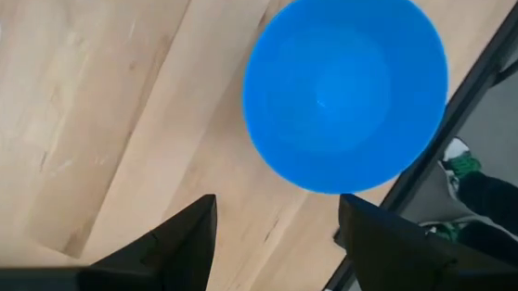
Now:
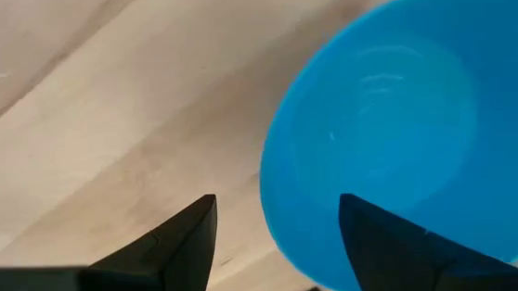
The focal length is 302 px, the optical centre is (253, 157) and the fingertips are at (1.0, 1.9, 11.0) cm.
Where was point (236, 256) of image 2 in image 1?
[280, 215]
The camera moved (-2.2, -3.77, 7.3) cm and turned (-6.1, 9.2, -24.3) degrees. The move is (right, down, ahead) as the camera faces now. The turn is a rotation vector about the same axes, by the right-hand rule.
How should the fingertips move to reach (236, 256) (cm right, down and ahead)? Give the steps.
Match in image 1: (280, 215)
Lens distortion: small
Without the rotation = (280, 215) rotated by (6.1, -9.2, 24.3) degrees = (213, 179)
Parallax in y = 179 − 256 = -77 px
Pixels from centre = 179 − 157 = 22 px
Depth = (focal length × move down − pixels from centre × move ahead) / parallax = (302 × (-3.77) − 22 × 7.3) / (-77) = (-1138.54 − 160.6) / (-77) = -1299.14 / (-77) = 16.9 cm
Right of the camera = (x − centre x) × depth / focal length = (236 − 253) × 16.9 / 302 = -1.0 cm
Down from the camera = (y − centre y) × depth / focal length = (256 − 157) × 16.9 / 302 = 5.5 cm
From the fingertips = (right, down, depth) − fingertips = (-1.0, 5.5, 16.9) − (1.0, 1.9, 11.0) = (-2.0, 3.6, 5.9) cm
If I closed now, would that point be between the fingertips? no
